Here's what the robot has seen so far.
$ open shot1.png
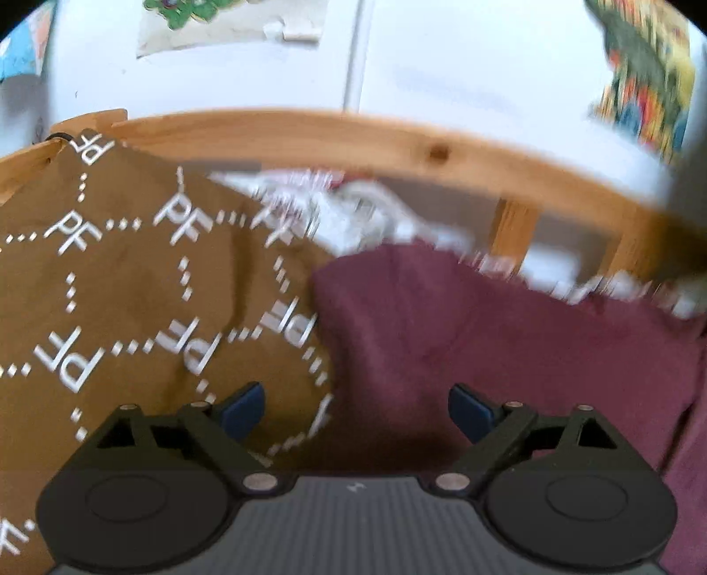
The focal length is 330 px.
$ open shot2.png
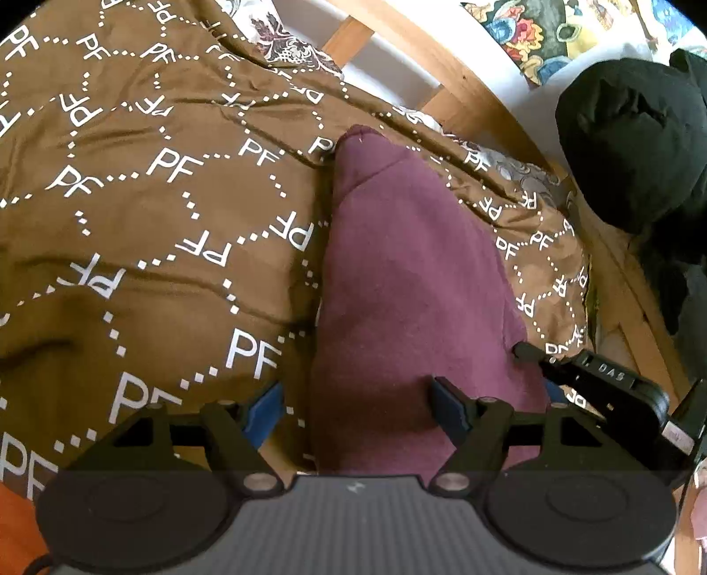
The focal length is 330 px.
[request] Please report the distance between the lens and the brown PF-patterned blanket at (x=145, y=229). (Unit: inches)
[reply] 6.2 in
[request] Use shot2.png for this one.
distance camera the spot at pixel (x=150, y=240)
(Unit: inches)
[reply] 6.2 in
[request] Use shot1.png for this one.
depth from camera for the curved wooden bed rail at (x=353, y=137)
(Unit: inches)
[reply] 11.4 in
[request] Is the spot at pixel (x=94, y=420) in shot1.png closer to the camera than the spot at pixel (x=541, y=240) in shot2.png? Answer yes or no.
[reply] yes
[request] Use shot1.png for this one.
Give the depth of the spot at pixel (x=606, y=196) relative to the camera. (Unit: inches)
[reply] 11.6 in
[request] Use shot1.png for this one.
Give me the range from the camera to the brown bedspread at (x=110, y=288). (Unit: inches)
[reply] 5.5 in
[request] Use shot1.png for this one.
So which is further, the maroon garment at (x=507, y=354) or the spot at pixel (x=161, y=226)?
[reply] the maroon garment at (x=507, y=354)
